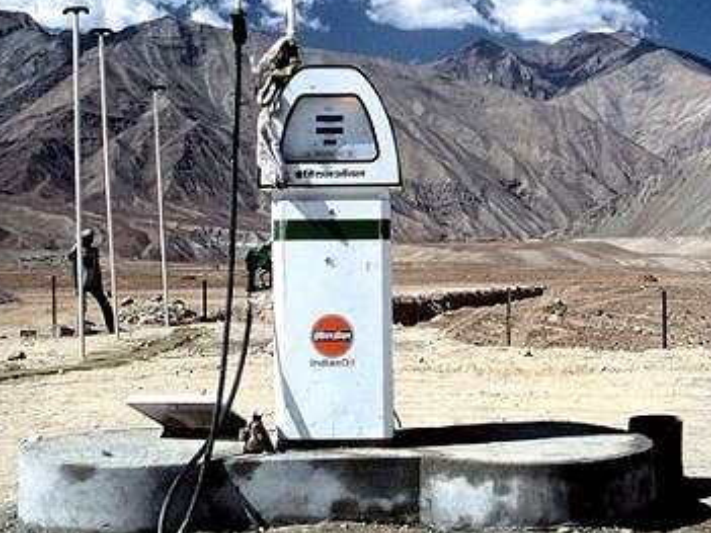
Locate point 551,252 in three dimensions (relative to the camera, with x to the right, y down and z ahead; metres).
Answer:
(11.95, -0.86, 76.25)

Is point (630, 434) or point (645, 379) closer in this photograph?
point (630, 434)

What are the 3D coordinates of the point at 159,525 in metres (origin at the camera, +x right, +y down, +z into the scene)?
(-1.19, 1.57, 7.71)

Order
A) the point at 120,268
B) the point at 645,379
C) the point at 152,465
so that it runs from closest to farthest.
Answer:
1. the point at 152,465
2. the point at 645,379
3. the point at 120,268

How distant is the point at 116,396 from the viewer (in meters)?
15.0

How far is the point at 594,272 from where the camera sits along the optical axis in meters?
56.8

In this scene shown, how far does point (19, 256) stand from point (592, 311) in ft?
200

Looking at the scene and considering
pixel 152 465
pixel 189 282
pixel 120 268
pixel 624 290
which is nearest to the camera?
pixel 152 465

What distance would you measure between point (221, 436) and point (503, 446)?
1.94 m

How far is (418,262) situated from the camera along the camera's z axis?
232 ft

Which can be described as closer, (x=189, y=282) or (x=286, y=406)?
(x=286, y=406)

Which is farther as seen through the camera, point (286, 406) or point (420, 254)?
point (420, 254)

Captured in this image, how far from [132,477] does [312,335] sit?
1419 mm

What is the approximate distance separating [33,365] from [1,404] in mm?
4131

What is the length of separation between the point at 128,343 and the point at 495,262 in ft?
163

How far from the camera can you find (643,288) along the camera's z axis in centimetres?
3264

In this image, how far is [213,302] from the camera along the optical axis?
37570 mm

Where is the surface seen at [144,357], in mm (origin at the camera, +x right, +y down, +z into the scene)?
(-3242, 1406, 19661)

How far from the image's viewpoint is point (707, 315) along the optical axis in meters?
25.0

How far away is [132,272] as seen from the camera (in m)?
64.4

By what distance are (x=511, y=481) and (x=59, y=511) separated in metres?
2.80

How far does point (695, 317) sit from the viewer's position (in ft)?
81.4

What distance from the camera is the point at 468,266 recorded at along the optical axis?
65.4m
